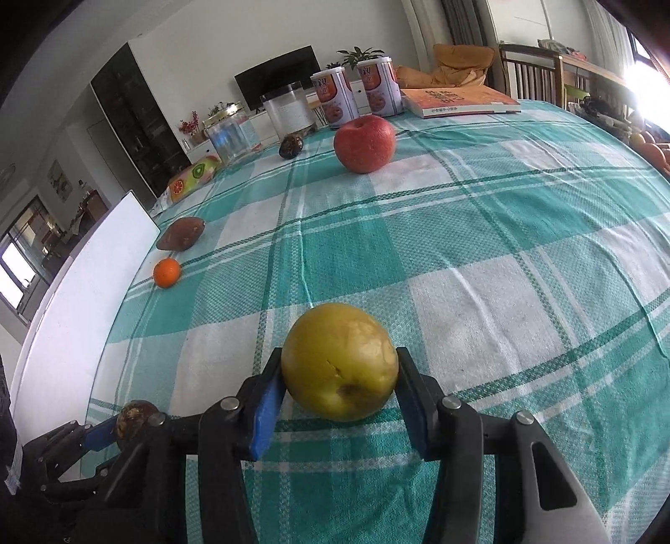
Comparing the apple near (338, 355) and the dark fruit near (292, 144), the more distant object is the dark fruit.
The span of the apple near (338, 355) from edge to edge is 1.8 inches.
